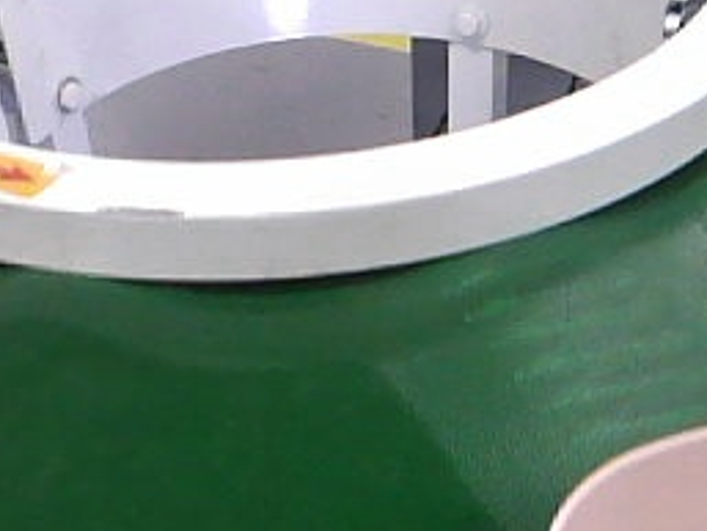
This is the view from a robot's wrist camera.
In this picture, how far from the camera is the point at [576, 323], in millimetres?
Approximately 518 mm.

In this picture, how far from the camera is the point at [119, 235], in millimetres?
Approximately 538 mm.

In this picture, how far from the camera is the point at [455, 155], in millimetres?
Approximately 550 mm.

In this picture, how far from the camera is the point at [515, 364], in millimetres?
Approximately 502 mm.

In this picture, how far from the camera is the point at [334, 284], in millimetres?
Approximately 545 mm.

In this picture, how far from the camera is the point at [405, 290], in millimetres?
Approximately 541 mm.

